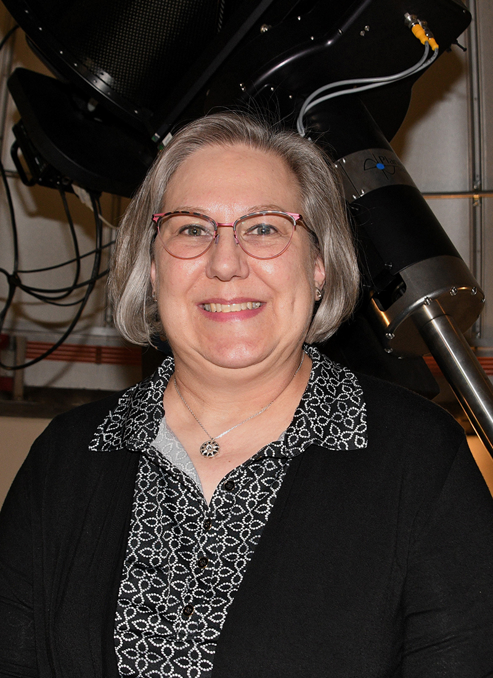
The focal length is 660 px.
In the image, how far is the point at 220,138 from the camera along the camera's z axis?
1.20 m

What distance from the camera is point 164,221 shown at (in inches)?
46.1

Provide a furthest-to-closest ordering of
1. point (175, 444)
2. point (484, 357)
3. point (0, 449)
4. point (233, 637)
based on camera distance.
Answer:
1. point (484, 357)
2. point (0, 449)
3. point (175, 444)
4. point (233, 637)

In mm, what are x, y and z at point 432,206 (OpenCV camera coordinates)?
(839, -597, 2961)

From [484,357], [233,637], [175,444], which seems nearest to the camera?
[233,637]

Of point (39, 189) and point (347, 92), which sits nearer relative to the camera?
point (347, 92)

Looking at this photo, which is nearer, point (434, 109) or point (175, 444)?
point (175, 444)

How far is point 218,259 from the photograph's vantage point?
1066 mm

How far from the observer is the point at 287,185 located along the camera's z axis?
118 cm

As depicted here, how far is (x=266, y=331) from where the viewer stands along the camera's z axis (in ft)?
3.57

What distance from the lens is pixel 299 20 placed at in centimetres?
123

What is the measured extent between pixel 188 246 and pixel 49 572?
594mm

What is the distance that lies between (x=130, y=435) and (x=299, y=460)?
0.30 m

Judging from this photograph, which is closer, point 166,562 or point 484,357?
point 166,562

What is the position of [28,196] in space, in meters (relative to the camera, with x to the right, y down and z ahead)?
(-1.07, -0.70, 3.21)

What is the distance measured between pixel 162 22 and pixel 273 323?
71cm

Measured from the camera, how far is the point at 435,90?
115 inches

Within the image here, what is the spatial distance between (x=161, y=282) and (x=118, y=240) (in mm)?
250

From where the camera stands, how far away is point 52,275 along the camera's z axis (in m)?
3.20

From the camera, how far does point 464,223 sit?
293 cm

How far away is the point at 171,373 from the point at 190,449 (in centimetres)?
22

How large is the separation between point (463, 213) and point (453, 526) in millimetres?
2266

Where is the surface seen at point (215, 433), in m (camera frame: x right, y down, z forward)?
(-0.06, 0.17, 1.17)
